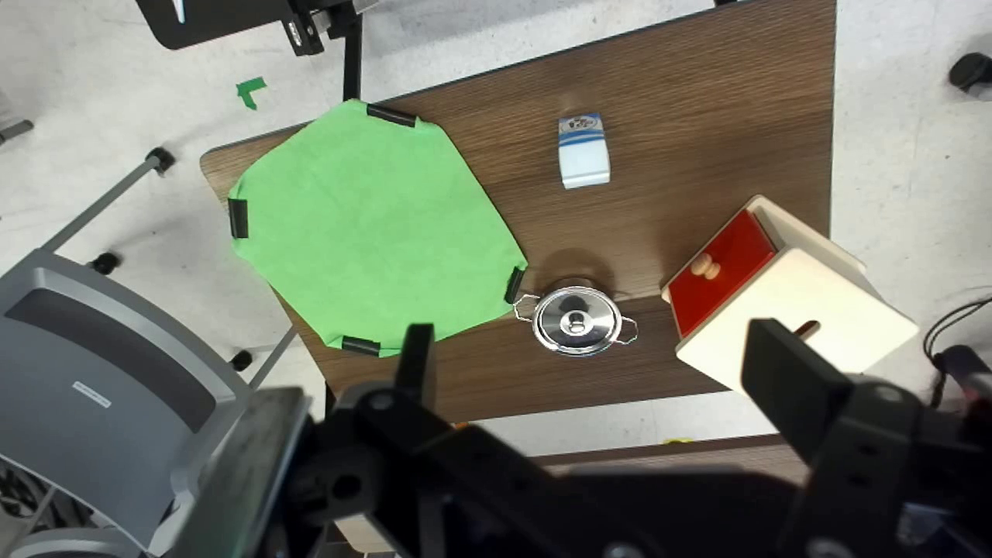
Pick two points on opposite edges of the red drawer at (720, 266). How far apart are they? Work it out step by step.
Real size: about 11.8 cm
Edge pixels: (674, 311), (761, 229)
Apparent size = sqrt((761 - 674)^2 + (311 - 229)^2) = 120 px
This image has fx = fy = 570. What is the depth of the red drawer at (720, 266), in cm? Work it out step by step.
Distance from the camera = focal length * real size / apparent size = 570 * 11.8 / 120 = 56.0 cm
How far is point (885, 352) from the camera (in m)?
0.51
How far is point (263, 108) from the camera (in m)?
1.29
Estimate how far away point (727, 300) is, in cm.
51.5
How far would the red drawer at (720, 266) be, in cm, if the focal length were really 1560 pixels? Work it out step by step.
Distance from the camera = focal length * real size / apparent size = 1560 * 11.8 / 120 = 153.4 cm
